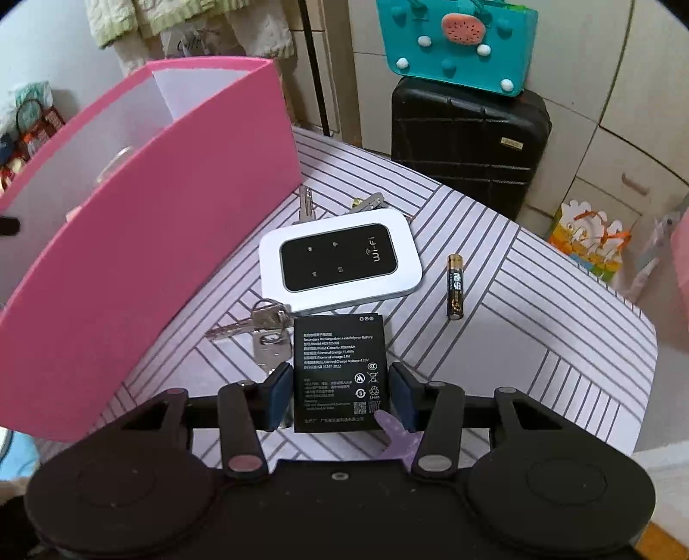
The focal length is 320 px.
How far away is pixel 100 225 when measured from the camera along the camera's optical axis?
0.125 m

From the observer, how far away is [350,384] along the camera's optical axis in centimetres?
13.3

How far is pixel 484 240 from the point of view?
0.212 metres

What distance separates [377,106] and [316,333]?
3.192 ft

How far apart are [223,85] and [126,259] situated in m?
0.158

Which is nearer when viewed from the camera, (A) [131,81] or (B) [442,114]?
(A) [131,81]

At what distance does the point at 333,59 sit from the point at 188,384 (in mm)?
1165

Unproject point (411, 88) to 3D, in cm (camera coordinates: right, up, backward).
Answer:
(15.6, 45.4, -57.2)

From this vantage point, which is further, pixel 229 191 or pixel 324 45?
pixel 324 45

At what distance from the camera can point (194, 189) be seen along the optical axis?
0.168 metres

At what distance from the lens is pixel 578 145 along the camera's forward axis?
0.610 meters

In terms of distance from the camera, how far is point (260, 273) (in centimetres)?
21.7

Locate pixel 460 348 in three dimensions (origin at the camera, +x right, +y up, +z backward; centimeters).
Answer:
(7.1, -3.0, -17.9)

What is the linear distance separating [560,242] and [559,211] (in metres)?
0.111

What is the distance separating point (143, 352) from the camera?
0.194m

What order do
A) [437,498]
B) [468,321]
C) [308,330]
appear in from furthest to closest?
1. [468,321]
2. [308,330]
3. [437,498]

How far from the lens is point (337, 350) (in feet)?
0.459

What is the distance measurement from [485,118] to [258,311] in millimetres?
618

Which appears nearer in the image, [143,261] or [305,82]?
[143,261]

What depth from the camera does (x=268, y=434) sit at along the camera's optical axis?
0.548 feet

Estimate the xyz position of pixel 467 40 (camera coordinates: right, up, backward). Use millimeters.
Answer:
(241, 485, -419)

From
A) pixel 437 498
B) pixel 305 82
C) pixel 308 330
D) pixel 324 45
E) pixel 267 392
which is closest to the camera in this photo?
pixel 437 498

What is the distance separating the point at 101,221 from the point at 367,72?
942 millimetres
